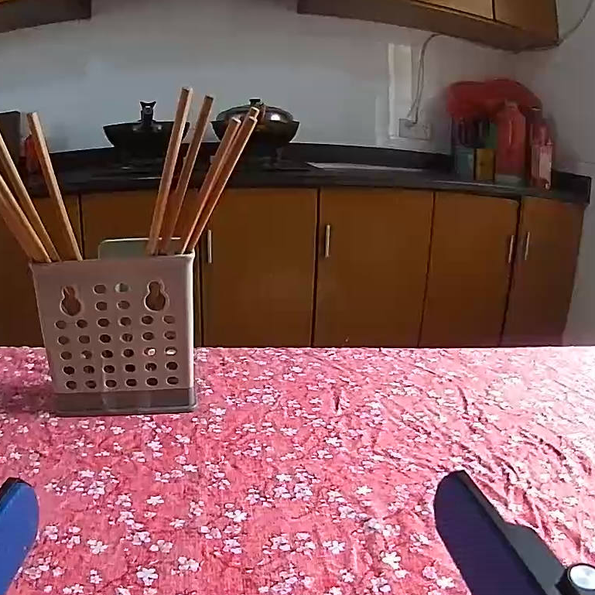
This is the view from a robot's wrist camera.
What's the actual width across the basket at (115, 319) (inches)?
5.1in
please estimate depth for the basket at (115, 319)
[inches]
15.0in
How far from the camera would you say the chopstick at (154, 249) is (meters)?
0.361m
